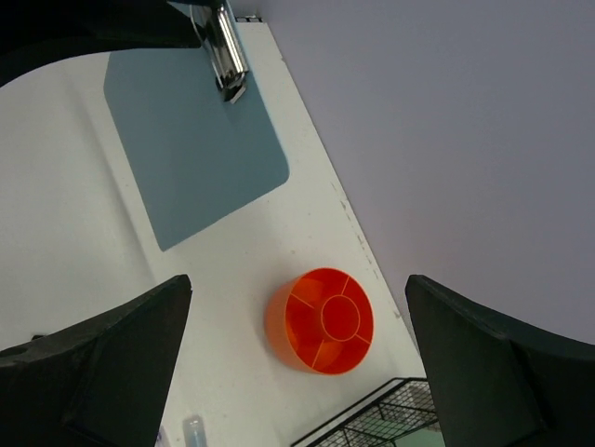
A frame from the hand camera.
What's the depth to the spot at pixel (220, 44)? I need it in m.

0.208 m

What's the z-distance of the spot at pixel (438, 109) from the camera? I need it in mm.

517 mm

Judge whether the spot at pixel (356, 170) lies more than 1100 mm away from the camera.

No

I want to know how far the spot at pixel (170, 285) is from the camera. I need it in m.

0.129 m

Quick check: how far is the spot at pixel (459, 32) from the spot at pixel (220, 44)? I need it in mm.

384 mm

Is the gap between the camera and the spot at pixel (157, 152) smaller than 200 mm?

No

